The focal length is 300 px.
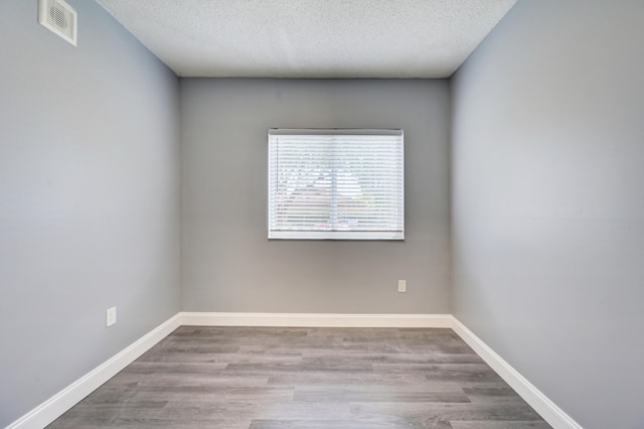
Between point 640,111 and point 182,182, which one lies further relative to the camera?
point 182,182

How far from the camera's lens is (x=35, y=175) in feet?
5.26

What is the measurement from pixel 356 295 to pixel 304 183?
49.6 inches

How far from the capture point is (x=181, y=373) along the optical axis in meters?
2.21

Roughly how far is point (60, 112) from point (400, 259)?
9.43 ft

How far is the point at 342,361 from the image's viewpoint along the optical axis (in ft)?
7.80

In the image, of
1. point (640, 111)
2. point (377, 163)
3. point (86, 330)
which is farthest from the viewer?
point (377, 163)

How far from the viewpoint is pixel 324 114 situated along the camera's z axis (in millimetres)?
3074

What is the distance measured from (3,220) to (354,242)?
8.17 feet

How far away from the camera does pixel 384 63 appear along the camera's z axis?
278cm

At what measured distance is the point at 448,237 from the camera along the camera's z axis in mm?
3074

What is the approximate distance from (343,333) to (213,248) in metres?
1.56

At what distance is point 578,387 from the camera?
150 cm

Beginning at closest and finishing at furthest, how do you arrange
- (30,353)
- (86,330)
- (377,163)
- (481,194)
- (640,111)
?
1. (640,111)
2. (30,353)
3. (86,330)
4. (481,194)
5. (377,163)

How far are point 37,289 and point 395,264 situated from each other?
271 cm

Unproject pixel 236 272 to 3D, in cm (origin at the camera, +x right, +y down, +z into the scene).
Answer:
(-87, 59, 310)

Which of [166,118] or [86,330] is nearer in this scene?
[86,330]

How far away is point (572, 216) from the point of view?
1.54 metres

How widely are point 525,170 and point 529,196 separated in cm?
17

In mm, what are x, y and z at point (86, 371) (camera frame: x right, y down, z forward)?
(-1510, 1001, 1929)

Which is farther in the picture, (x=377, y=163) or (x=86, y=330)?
(x=377, y=163)

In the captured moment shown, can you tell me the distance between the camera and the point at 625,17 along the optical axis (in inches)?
49.9

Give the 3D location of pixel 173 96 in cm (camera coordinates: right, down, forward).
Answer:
(-148, -118, 300)
